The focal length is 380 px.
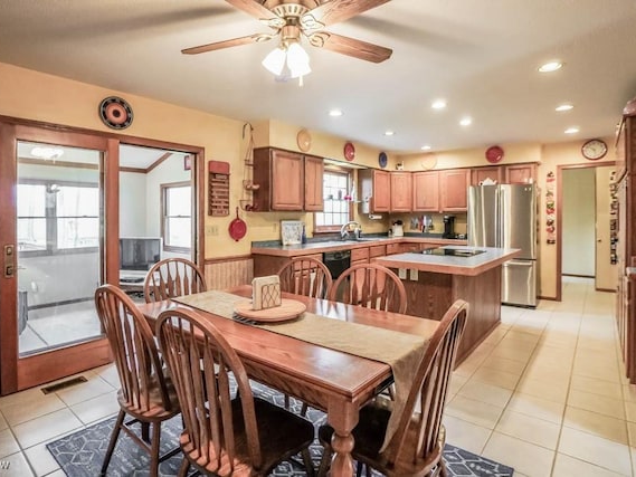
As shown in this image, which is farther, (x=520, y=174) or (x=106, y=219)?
(x=520, y=174)

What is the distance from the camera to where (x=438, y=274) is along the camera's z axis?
129 inches

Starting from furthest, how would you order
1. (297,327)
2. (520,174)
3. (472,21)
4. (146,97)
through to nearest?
(520,174)
(146,97)
(472,21)
(297,327)

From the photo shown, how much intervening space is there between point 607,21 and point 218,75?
2469 mm

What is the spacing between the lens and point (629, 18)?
2.12 metres

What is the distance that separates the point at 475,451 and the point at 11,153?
3534 millimetres

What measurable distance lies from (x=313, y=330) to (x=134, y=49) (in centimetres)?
213

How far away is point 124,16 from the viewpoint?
200 cm

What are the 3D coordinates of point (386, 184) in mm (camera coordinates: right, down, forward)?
(1148, -910, 6467)

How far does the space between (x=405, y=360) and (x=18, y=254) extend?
9.46ft

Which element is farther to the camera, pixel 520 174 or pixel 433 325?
pixel 520 174

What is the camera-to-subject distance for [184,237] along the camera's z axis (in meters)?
5.99

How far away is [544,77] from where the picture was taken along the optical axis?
298 centimetres

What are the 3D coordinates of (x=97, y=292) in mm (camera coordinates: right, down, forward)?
(-978, 238, 1644)

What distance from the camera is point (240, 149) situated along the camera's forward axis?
429 cm

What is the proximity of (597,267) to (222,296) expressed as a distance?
6.77 meters

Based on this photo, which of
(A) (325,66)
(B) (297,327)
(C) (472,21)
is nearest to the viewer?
(B) (297,327)

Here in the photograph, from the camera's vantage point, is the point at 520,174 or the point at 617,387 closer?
the point at 617,387

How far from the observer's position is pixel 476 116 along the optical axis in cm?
415

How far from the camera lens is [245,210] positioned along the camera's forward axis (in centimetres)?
431

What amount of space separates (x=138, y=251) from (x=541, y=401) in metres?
5.41

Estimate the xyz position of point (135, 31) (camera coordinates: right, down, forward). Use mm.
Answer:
(-1070, -1211, 2181)

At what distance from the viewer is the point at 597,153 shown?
5.36 meters
